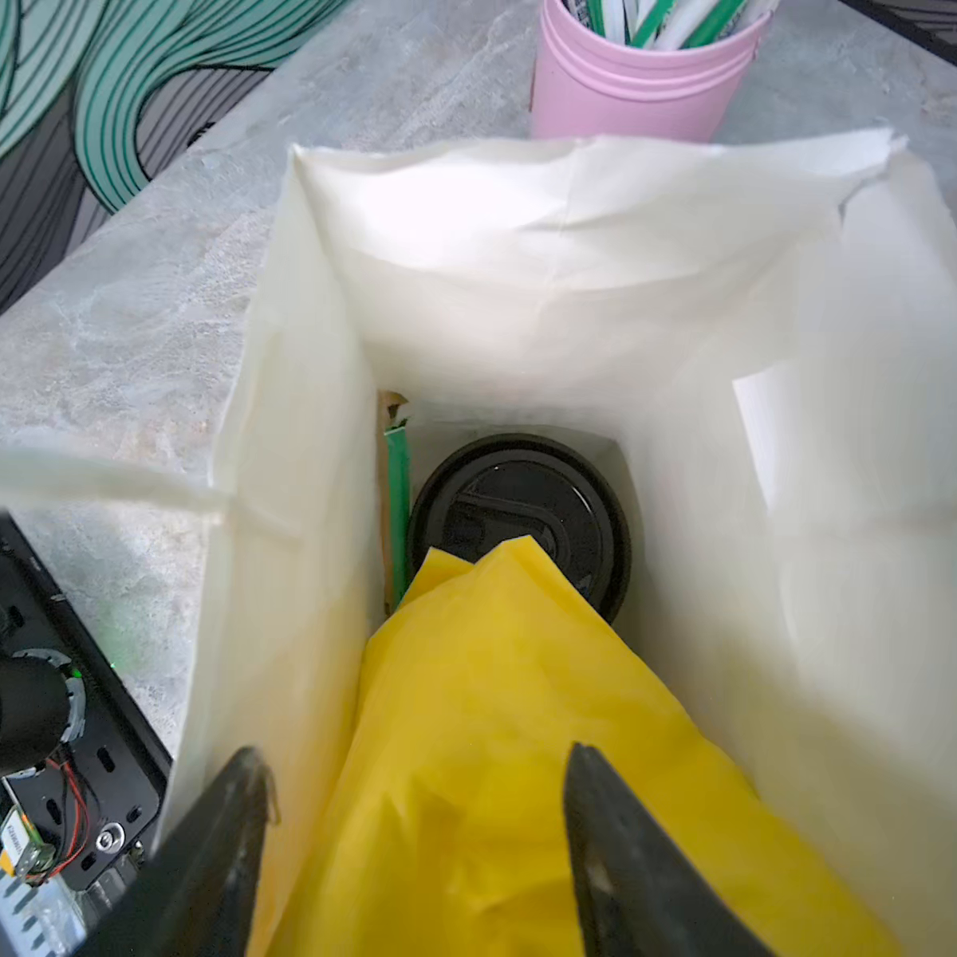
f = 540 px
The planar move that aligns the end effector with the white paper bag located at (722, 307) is 8 cm right and 6 cm up.
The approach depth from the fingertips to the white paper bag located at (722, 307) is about 8 cm.
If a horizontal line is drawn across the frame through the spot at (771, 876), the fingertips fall above it.
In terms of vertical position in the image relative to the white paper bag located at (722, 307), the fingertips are further down.
